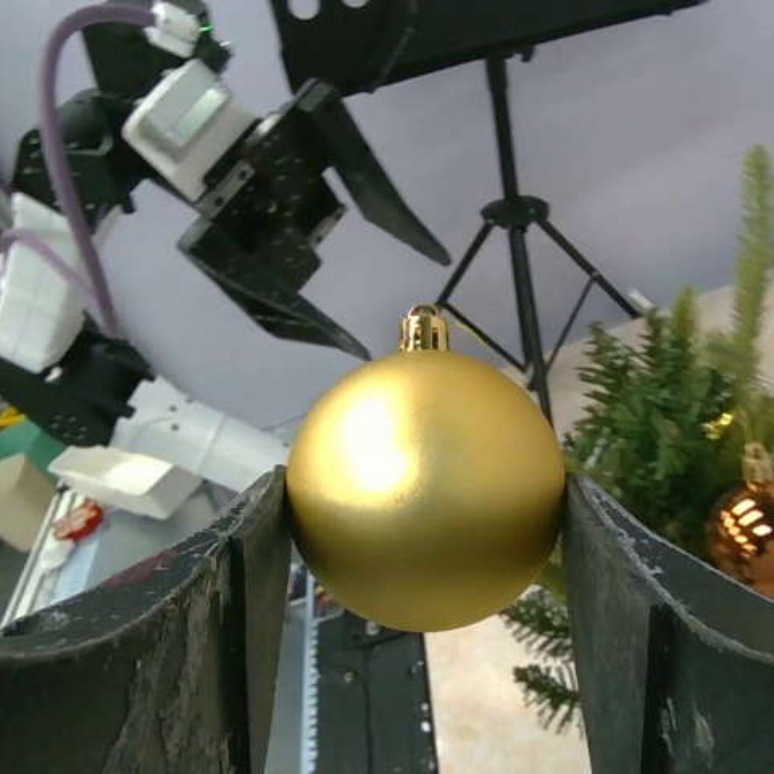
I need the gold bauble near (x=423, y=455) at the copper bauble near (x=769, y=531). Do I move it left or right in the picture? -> right
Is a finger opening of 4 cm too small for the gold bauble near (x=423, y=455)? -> Yes
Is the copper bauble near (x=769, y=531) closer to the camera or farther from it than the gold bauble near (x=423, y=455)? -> farther
